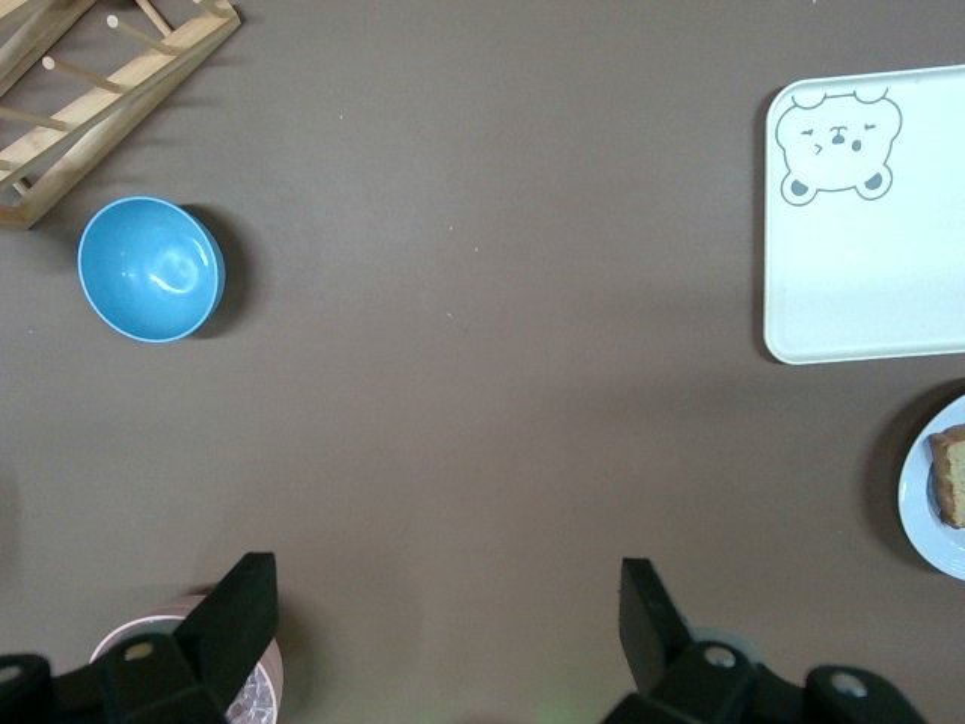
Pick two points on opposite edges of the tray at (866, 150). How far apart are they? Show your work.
Actual size ≈ 26.9 cm
Edges: (864, 76), (864, 358)
Apparent size = 358 − 76 = 282 px
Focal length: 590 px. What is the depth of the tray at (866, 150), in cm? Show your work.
Depth = focal length × actual size / apparent size = 590 × 26.9 / 282 = 56.3 cm
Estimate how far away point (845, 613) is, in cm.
64.6
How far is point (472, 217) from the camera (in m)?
0.580
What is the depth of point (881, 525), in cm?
62.6
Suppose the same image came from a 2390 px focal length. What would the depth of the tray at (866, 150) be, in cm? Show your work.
Depth = focal length × actual size / apparent size = 2390 × 26.9 / 282 = 228.0 cm
